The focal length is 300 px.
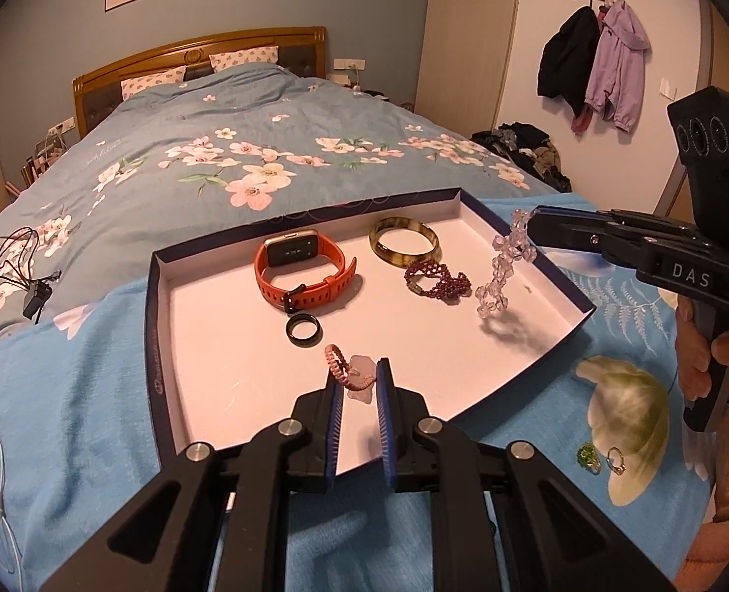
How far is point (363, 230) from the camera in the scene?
26.6 cm

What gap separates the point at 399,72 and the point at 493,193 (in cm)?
216.8

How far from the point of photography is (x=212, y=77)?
124.2cm

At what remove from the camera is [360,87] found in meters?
1.98

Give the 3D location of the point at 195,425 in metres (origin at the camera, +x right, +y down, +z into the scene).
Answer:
(-0.093, 0.073, 0.138)

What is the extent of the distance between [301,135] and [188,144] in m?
0.33

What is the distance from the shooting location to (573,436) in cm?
14.9

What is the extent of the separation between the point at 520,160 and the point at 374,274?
1527 millimetres

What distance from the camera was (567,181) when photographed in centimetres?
128.9

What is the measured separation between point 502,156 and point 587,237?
1.59m

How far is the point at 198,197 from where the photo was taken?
0.38 m

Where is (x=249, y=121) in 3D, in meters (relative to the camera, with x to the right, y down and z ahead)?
(-0.370, -0.569, 0.814)

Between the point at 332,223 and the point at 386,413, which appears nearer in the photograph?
the point at 386,413

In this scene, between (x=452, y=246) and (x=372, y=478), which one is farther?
(x=452, y=246)

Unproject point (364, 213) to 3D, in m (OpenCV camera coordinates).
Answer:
(0.000, -0.073, 0.261)

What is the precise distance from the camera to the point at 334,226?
0.828 feet

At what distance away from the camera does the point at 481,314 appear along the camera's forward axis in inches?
8.00

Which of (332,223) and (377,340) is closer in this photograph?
(377,340)

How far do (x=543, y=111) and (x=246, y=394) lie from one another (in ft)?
6.38

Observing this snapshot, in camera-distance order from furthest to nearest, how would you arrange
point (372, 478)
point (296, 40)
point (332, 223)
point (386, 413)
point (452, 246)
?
point (296, 40)
point (452, 246)
point (332, 223)
point (372, 478)
point (386, 413)

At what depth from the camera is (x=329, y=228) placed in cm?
25.1

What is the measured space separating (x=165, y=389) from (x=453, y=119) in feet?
7.96

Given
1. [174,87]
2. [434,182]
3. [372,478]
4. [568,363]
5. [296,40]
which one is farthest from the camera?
[296,40]
